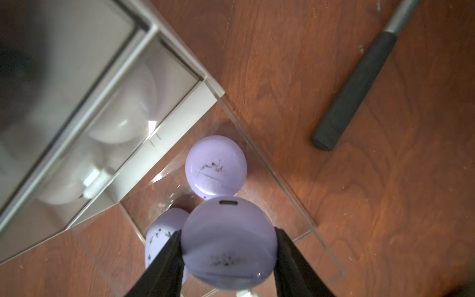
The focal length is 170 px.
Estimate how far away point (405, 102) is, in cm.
12.1
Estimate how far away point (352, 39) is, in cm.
12.4
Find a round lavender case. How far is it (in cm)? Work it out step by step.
Pixel: (216, 165)
Edge pixels: (185, 171), (246, 162)
Span in the image = √((246 − 185)² + (171 − 162)²) = 62 px
True span ≈ 4.9 cm
Depth = focal length × true span ÷ span in the image = 170 × 4.9 ÷ 62 = 13.4 cm
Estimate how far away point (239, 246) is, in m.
0.07
